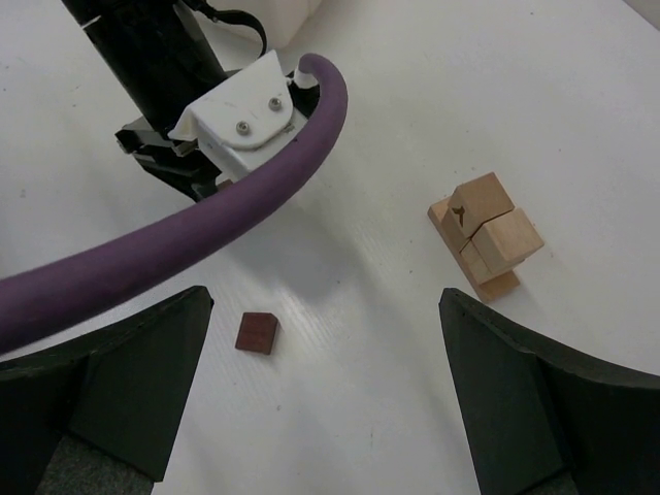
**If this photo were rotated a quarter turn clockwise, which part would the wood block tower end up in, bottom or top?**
Bottom

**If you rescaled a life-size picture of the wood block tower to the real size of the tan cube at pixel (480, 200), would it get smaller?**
Yes

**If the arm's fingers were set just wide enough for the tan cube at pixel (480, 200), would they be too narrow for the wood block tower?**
Yes

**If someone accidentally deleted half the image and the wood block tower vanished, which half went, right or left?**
Right

